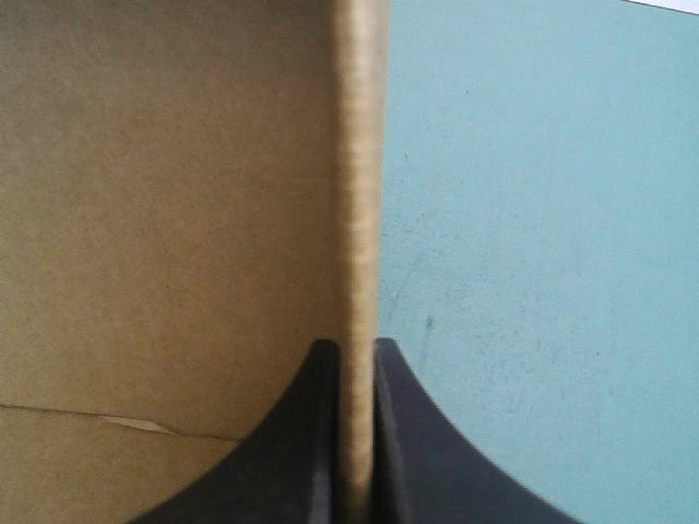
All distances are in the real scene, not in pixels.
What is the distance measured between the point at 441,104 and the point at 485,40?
0.08 meters

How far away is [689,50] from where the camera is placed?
0.51m

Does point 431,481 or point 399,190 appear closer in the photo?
point 431,481

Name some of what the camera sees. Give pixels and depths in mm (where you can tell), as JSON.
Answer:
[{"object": "box", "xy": [165, 218]}, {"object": "worktop", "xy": [546, 218], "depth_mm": 454}]

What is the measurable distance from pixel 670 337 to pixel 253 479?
0.45m

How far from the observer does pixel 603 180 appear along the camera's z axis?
18.38 inches

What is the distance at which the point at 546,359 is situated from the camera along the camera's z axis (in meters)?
0.42

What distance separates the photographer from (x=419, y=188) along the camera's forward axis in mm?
458

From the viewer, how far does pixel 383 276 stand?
1.420 ft

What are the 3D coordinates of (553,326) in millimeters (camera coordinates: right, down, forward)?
(161, 71, 427)

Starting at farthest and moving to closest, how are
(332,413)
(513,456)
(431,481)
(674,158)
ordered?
(674,158) → (513,456) → (332,413) → (431,481)

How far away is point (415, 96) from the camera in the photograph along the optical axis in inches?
19.09

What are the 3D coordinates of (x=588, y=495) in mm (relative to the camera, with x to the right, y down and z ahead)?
(172, 185, 390)

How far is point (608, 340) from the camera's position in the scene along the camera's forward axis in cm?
42.5

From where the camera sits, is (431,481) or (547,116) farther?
(547,116)

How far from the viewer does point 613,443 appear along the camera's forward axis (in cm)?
40.1

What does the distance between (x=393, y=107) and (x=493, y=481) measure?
437mm

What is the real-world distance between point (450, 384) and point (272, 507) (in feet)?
1.21
